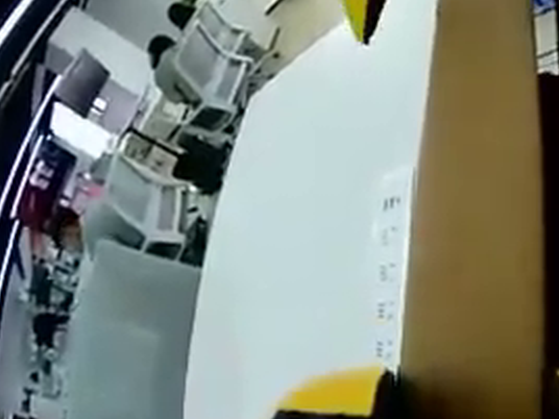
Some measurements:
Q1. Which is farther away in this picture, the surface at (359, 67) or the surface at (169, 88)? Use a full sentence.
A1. Of the surface at (359, 67) and the surface at (169, 88), the one with the larger depth is the surface at (169, 88).

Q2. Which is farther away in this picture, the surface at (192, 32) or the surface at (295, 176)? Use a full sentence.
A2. Of the surface at (192, 32) and the surface at (295, 176), the one with the larger depth is the surface at (192, 32).

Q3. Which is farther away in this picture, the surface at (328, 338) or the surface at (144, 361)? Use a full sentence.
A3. Of the surface at (328, 338) and the surface at (144, 361), the one with the larger depth is the surface at (144, 361).

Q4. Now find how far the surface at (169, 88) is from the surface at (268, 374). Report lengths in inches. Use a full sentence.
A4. Going straight from the surface at (268, 374) to the surface at (169, 88) covers 103.3 inches.

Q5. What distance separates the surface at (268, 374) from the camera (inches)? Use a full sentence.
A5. The image puts the surface at (268, 374) at a depth of 23.8 inches.

